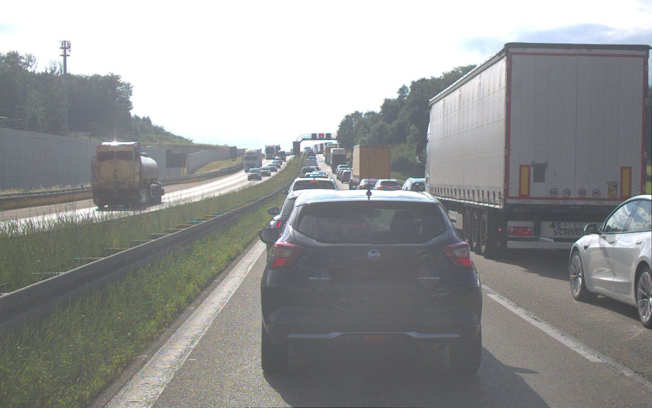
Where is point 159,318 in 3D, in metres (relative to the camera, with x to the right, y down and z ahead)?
(-1.77, 1.27, 12.53)

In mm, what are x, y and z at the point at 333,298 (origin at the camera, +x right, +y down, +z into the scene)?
(72, 731, 8721)

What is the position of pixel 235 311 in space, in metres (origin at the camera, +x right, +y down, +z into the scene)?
(-1.05, 1.32, 13.78)

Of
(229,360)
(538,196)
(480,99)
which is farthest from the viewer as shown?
(480,99)

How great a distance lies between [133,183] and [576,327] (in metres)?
58.8

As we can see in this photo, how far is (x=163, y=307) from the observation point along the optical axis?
12882 mm

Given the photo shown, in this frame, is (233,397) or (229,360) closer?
(233,397)

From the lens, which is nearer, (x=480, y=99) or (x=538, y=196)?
(x=538, y=196)

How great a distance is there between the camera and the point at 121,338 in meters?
10.1

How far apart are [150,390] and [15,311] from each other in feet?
3.87

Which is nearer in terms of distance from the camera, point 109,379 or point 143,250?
point 109,379

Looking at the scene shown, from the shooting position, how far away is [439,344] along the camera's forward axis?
8604 millimetres

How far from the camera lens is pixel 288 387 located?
8.76 m

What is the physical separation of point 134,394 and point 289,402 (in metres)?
1.14

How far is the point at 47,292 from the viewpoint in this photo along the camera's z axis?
896 cm

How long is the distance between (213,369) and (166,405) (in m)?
1.65

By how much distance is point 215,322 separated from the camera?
1270cm

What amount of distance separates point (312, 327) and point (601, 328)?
15.9 ft

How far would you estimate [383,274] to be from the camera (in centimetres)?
873

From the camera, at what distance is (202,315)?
1339cm

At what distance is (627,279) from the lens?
13.4m

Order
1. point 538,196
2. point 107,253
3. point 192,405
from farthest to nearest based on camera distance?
point 538,196 > point 107,253 > point 192,405

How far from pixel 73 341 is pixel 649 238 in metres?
7.05
